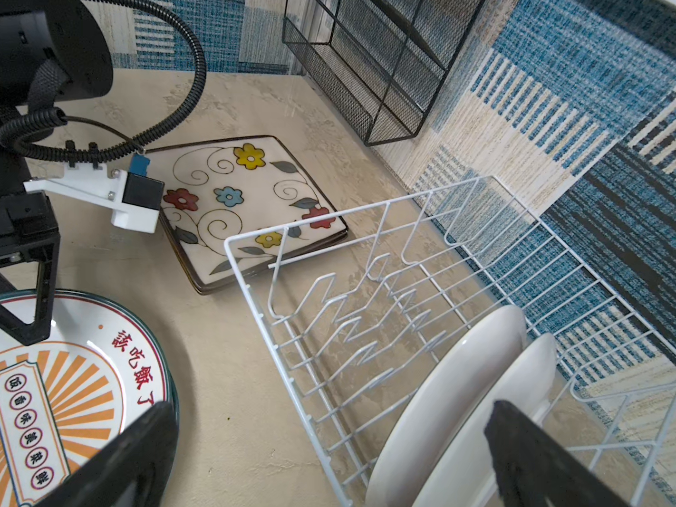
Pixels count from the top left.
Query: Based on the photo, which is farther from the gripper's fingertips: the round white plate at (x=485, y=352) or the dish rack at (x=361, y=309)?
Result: dish rack
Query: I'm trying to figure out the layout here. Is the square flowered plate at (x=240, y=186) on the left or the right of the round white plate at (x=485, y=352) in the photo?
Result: left
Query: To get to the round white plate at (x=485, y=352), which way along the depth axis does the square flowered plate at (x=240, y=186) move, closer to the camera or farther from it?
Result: closer
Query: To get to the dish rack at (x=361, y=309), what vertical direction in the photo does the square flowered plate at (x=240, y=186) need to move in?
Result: down
